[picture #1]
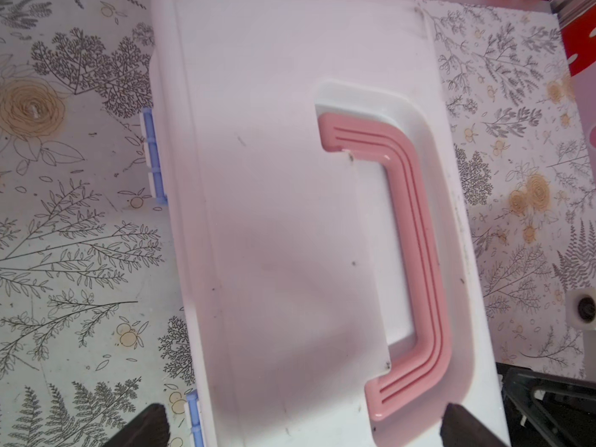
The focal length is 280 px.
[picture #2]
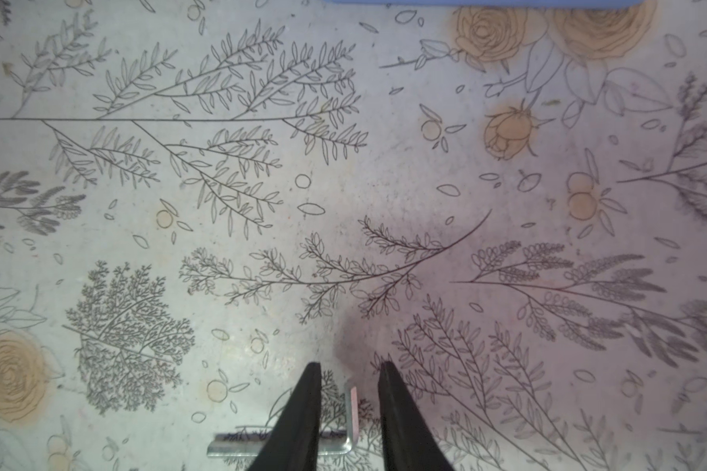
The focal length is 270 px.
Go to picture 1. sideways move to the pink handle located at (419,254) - 0.06 metres right.
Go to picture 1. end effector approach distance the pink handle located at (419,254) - 0.06 metres.
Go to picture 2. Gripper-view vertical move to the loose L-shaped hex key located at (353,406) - Down.
